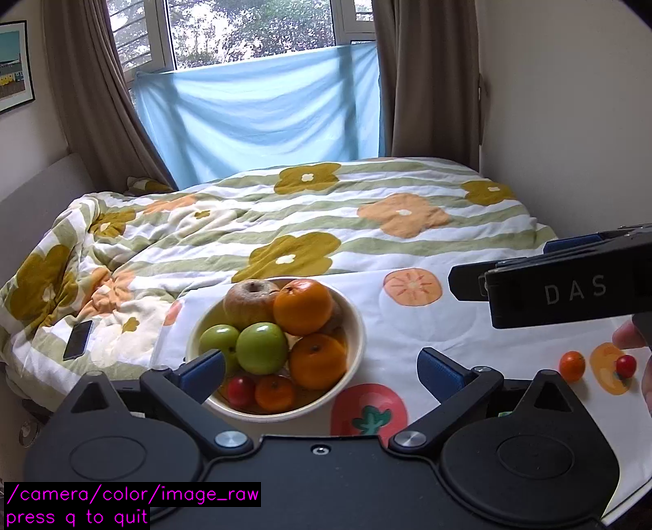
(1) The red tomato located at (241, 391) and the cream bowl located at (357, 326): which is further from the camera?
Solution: the cream bowl
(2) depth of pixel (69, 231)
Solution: 72.3 centimetres
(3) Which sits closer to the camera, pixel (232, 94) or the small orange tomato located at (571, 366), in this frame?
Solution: the small orange tomato located at (571, 366)
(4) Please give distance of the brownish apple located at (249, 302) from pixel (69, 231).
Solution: 86.2 centimetres
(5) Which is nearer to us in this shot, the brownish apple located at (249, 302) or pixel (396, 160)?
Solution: the brownish apple located at (249, 302)
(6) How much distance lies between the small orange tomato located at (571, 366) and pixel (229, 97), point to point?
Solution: 168.1 centimetres
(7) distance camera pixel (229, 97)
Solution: 131.4 centimetres
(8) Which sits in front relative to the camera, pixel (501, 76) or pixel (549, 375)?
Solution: pixel (549, 375)
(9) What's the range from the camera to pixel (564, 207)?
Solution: 83.4 centimetres
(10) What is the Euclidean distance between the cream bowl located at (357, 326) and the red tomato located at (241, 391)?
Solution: 14.0 centimetres
